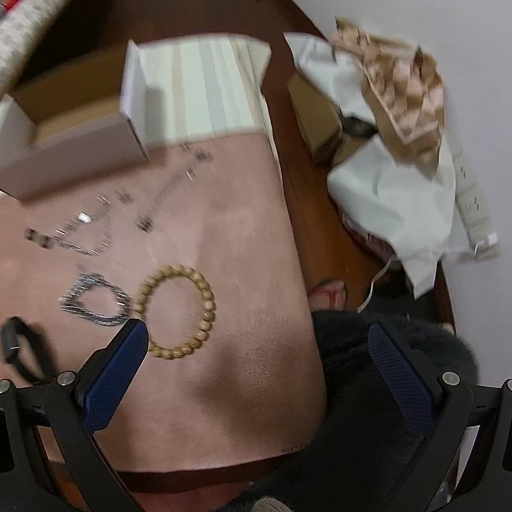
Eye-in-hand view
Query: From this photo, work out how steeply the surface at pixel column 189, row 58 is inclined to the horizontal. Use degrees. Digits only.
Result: 0
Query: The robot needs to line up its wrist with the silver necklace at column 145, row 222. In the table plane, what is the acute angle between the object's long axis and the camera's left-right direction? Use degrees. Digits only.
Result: 55
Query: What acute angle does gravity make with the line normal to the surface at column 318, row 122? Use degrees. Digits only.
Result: 72
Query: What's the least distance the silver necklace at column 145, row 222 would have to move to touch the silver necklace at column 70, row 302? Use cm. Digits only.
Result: 5.7
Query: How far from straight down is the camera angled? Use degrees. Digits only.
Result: 13
